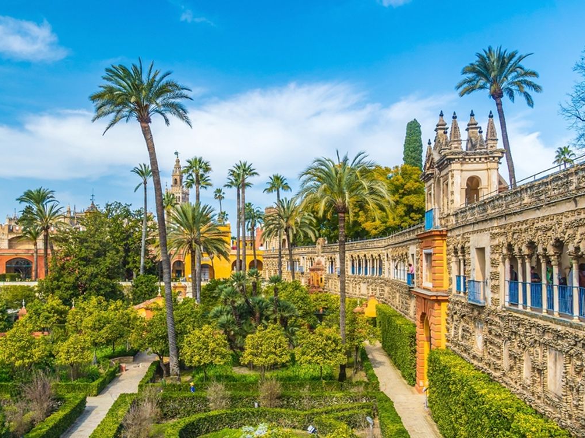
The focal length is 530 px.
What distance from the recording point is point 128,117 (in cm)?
2908

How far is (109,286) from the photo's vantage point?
50457mm

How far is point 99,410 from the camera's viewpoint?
24.7 meters

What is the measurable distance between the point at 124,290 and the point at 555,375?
166ft

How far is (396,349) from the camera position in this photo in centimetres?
3226

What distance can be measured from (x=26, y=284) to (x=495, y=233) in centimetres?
5348

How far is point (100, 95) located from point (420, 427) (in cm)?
2304

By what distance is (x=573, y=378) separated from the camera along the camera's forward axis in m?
12.8

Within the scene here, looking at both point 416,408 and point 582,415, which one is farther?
point 416,408

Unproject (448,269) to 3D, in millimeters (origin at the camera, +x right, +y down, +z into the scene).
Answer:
(7240, 2354, 24842)

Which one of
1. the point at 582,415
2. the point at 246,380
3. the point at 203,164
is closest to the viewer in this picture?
the point at 582,415

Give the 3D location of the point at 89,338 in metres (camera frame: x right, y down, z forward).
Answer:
(-11.37, 6.71, 29.04)

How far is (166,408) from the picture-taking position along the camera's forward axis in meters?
23.9

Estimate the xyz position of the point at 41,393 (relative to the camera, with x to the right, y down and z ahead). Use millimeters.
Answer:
(-10922, 7632, 22457)

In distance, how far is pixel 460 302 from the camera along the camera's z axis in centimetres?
2257

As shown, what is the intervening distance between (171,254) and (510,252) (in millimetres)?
30427

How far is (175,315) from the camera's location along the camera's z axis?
31.6 metres

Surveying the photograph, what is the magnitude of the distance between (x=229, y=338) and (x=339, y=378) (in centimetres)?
736

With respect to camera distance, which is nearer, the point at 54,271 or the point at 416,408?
the point at 416,408

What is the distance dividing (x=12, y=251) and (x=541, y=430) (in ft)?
237

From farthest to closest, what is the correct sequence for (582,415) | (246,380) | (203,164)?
(203,164) → (246,380) → (582,415)

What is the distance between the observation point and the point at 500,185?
31.1m

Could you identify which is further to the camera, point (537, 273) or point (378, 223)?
point (378, 223)
